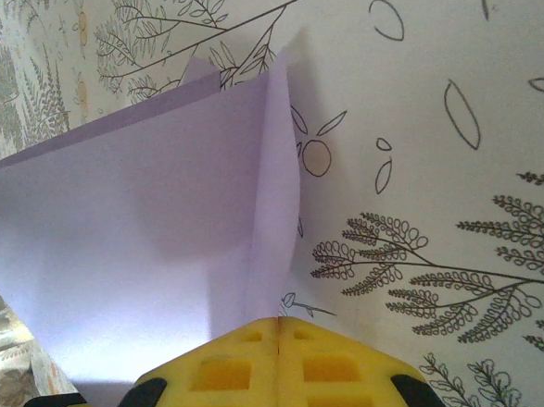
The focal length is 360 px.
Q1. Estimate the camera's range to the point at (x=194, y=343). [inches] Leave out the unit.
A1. 4.8

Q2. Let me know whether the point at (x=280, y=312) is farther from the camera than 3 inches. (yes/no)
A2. yes

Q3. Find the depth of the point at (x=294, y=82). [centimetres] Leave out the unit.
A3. 9.1

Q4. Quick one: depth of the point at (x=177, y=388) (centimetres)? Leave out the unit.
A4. 6.1

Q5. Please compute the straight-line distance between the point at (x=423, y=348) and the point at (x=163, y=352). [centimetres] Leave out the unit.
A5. 8.9

